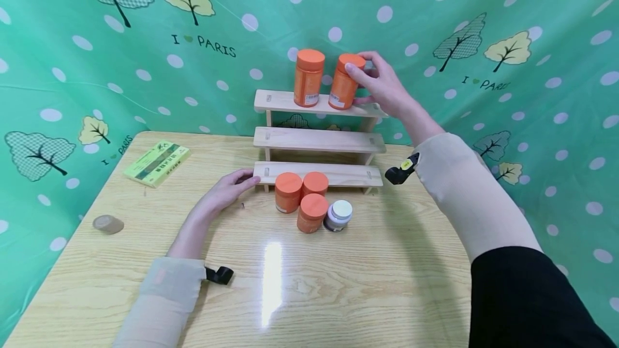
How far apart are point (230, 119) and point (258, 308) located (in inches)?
18.69

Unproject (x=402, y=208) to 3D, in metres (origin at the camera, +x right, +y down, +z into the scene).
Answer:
(0.220, 0.092, 0.553)

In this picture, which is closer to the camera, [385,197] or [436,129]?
[436,129]

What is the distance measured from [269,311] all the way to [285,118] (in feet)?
1.530

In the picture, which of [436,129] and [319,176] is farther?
[319,176]

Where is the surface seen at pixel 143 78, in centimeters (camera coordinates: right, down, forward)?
(-35.5, -22.3, 47.2)

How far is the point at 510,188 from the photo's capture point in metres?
0.619

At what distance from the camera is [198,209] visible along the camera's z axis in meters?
0.392

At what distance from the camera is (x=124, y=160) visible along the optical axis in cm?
53.1

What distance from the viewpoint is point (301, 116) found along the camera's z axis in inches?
22.72

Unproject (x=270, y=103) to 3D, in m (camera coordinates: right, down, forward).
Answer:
(-0.090, -0.166, 0.477)

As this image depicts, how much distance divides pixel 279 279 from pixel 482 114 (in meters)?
0.671

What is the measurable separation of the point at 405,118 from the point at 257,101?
0.972ft

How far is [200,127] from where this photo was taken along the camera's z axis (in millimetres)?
607

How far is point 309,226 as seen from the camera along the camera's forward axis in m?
0.442

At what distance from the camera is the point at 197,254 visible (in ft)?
1.258

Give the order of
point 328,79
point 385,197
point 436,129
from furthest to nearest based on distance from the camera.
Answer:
point 385,197
point 328,79
point 436,129

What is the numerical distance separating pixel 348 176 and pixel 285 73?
0.283 meters

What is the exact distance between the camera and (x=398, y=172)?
35.9 cm

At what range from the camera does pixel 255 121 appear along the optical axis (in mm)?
593

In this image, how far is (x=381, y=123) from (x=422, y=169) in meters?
0.315

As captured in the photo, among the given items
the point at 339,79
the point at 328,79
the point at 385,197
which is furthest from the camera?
the point at 385,197

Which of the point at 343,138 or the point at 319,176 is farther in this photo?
the point at 343,138
